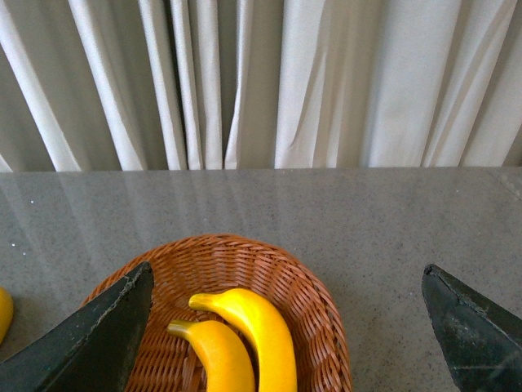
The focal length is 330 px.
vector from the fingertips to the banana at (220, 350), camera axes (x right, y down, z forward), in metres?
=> (-0.042, 0.106, 0.175)
